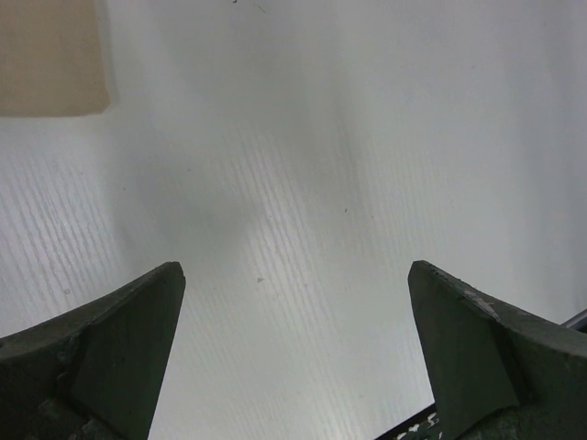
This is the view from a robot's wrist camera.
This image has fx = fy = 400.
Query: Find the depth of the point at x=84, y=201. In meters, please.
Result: 0.200 m.
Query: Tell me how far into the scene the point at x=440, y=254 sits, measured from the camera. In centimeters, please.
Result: 28.6 cm.
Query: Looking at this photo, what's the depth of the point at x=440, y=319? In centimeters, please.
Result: 11.6 cm.
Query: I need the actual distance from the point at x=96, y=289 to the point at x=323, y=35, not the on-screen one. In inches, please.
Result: 7.5 in.
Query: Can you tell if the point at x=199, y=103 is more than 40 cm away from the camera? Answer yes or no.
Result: No.
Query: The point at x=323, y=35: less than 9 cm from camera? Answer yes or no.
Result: No.
